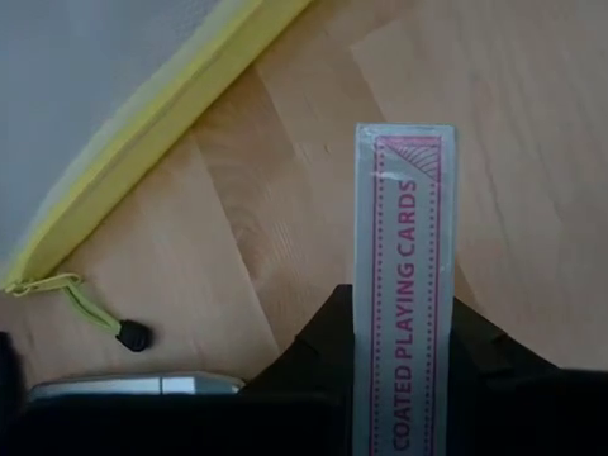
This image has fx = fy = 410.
Q: the depth at point x=236, y=164? Tell me briefly.
A: Around 205 mm.
Q: What is the direct line distance between point x=31, y=257 and point x=350, y=202? Tell me briefly.
A: roughly 166 mm
Q: I'd like the distance from the camera to point x=137, y=241. Tell me briefly.
A: Close to 218 mm.
